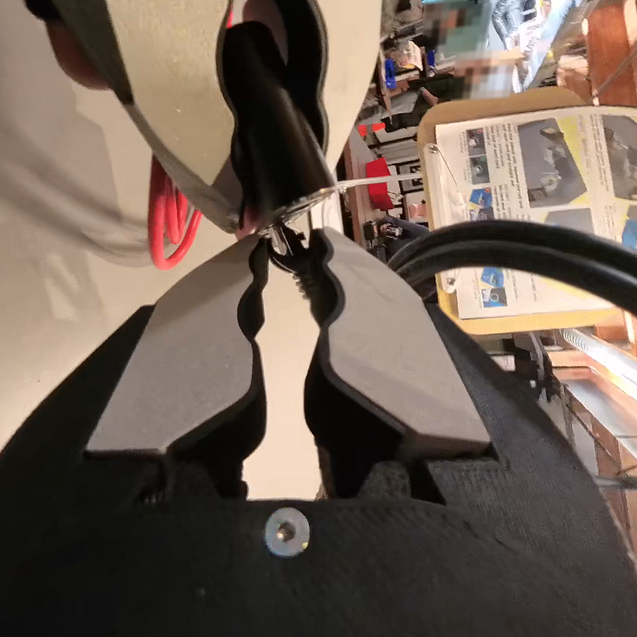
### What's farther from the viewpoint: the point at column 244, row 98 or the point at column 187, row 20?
I'd go with the point at column 244, row 98.

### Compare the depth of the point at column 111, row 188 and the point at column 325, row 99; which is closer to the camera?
The point at column 325, row 99, it seems.

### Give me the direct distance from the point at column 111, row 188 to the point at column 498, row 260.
I'd say 0.181 m.

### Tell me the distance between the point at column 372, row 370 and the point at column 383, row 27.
Roughly 0.097 m in a straight line.

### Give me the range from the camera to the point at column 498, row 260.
About 0.092 m from the camera.

